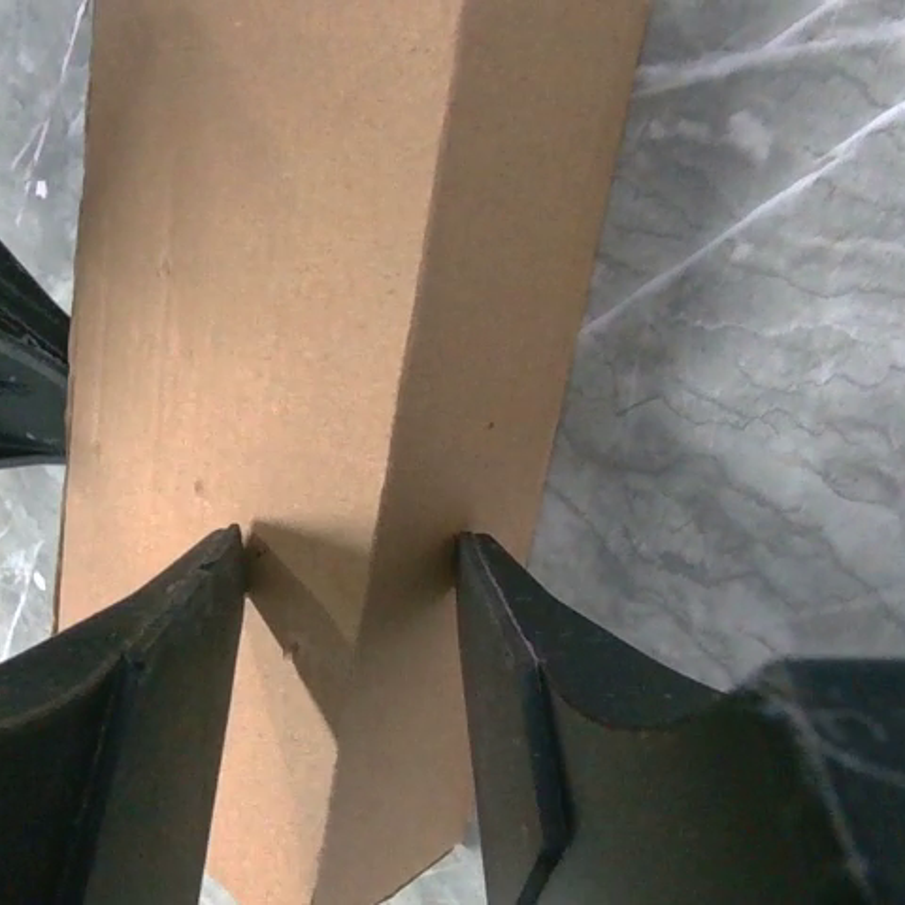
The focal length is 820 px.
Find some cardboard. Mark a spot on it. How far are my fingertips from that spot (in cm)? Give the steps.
Where the fingertips would meet: at (352, 551), depth ≈ 14.9 cm
Cardboard: at (349, 151), depth ≈ 12.1 cm
Forward = object depth − fingertip depth = 12.1 − 14.9 = -2.8 cm
Right of the fingertips ≈ 0.1 cm
Down from the fingertips ≈ -6.3 cm
Total distance = √(forward² + right² + down²) = √((-2.8)² + 0.1² + (-6.3)²) = 6.9 cm
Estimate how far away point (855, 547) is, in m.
0.130
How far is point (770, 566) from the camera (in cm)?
13.9
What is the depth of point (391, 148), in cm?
11.7
